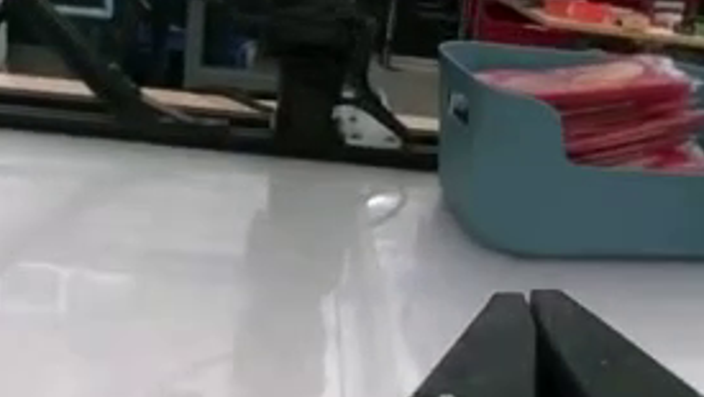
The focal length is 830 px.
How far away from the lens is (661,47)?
2.970m

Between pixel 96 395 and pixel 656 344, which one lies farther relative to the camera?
pixel 656 344

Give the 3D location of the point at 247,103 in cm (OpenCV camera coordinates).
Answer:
(-10.2, -9.5, 84.4)

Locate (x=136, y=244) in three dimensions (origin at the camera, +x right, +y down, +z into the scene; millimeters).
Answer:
(-131, 28, 530)

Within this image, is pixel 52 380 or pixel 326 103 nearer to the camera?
pixel 52 380

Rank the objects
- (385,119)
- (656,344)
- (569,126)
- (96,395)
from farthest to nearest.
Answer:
1. (385,119)
2. (569,126)
3. (656,344)
4. (96,395)

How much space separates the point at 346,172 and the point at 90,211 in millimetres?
212

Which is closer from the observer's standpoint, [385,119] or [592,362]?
[592,362]

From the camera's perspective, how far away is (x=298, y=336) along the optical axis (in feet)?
1.472

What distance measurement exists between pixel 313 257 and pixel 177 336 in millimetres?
126

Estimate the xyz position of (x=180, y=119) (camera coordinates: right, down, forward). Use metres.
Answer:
(-0.140, -0.067, 0.709)

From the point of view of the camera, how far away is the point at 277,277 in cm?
50.9

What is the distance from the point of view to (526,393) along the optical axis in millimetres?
74

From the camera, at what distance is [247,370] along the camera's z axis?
1.356ft

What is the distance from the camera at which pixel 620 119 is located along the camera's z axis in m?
0.584

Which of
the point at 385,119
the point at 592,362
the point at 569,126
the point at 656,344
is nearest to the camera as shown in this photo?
the point at 592,362

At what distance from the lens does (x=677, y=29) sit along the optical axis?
3.089m

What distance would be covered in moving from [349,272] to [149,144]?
0.261 m

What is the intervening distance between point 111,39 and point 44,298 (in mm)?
2529

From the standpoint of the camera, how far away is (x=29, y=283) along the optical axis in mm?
473

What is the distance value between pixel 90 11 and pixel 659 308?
249.4cm

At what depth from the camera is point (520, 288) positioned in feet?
1.732

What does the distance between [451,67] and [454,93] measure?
1.9 centimetres
